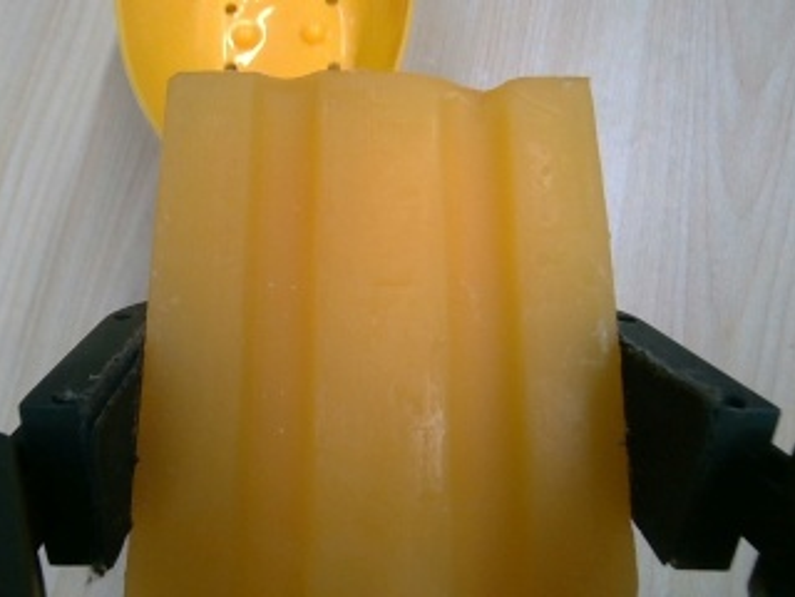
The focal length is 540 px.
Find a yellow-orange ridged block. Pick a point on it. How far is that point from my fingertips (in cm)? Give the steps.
Where the fingertips would meet: at (364, 334), depth ≈ 11.4 cm
Yellow-orange ridged block: at (381, 424), depth ≈ 7.4 cm
Ahead = object depth - fingertip depth = 7.4 - 11.4 = -4.0 cm
Right of the fingertips ≈ -0.1 cm
Down from the fingertips ≈ 1.0 cm
Total distance = √(ahead² + right² + down²) = √((-4.0)² + (-0.1)² + 1.0²) = 4.1 cm
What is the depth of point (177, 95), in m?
0.08
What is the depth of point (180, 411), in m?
0.07
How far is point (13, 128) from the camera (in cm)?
19.3
